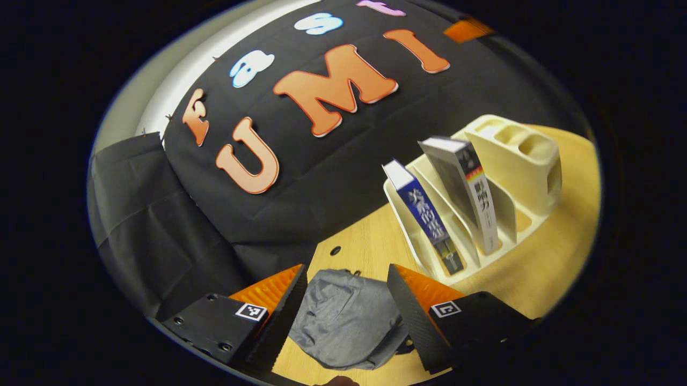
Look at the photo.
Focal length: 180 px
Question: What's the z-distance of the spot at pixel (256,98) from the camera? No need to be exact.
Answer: I'd say 55 centimetres.

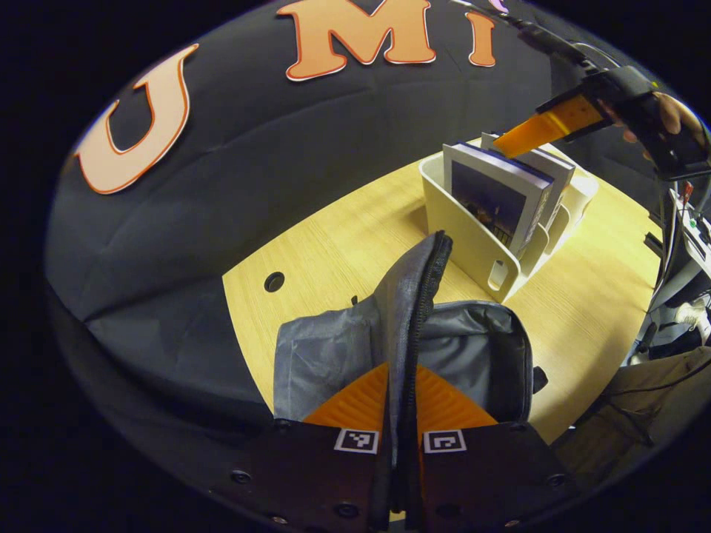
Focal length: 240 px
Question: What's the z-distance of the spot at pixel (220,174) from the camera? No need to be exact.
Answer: I'd say 41 centimetres.

